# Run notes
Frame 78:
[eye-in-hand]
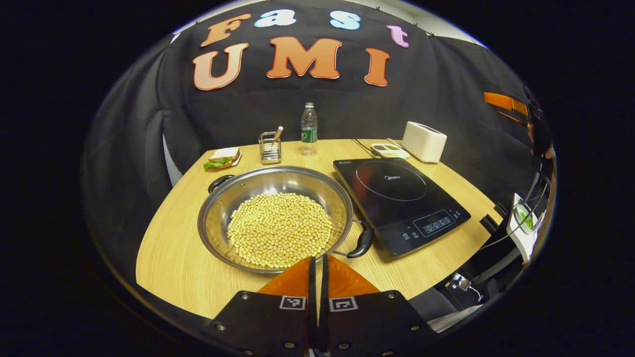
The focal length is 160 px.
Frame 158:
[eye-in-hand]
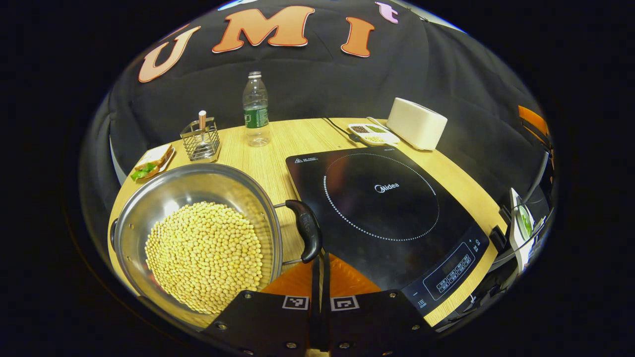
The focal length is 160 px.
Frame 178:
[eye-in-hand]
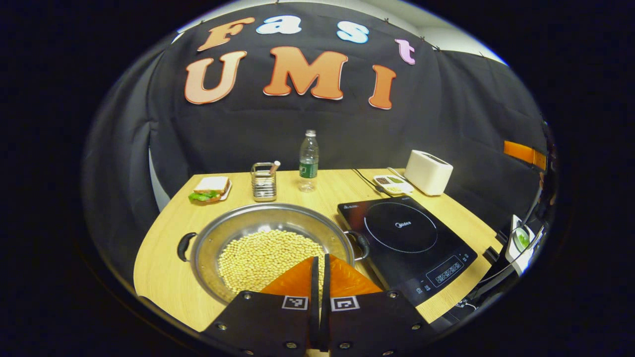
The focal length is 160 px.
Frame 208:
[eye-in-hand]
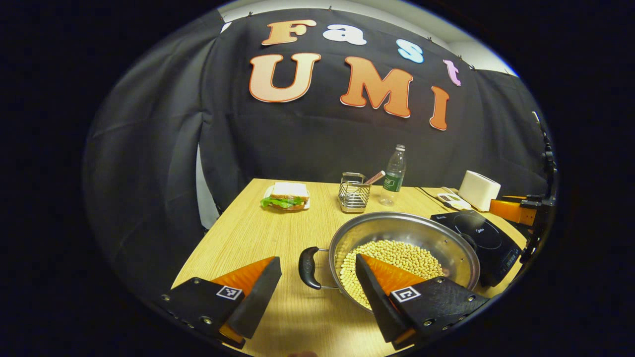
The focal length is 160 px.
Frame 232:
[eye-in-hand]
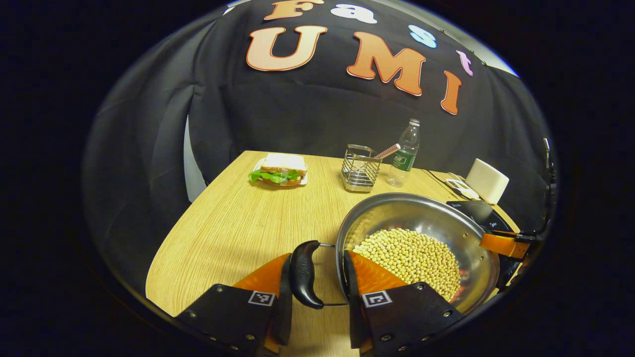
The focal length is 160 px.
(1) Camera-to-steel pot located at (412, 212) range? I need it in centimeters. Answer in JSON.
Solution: {"estimate_cm": 24.0}
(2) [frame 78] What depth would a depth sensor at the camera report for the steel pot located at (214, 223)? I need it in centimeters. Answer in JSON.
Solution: {"estimate_cm": 24.1}
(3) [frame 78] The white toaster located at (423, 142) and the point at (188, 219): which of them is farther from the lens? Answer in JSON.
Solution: {"estimate": "white toaster located at (423, 142)"}
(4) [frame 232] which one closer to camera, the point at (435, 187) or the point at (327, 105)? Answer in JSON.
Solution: {"estimate": "point at (435, 187)"}
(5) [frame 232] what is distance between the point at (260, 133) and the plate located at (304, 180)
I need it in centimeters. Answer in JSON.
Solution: {"estimate_cm": 37.9}
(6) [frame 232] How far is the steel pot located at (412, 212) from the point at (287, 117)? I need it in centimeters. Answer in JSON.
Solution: {"estimate_cm": 55.9}
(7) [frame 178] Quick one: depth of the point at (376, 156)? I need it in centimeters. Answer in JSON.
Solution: {"estimate_cm": 86.8}
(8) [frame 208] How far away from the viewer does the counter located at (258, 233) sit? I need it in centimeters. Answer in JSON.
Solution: {"estimate_cm": 31.6}
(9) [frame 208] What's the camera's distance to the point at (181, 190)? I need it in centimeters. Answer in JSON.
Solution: {"estimate_cm": 50.2}
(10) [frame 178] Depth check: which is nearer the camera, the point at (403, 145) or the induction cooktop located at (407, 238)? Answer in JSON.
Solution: {"estimate": "induction cooktop located at (407, 238)"}
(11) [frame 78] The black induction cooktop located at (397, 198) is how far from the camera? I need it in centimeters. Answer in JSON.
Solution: {"estimate_cm": 32.0}
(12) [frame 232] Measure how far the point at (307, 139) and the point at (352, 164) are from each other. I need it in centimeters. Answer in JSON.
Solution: {"estimate_cm": 33.8}
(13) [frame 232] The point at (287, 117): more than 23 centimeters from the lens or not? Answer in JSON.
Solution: {"estimate": true}
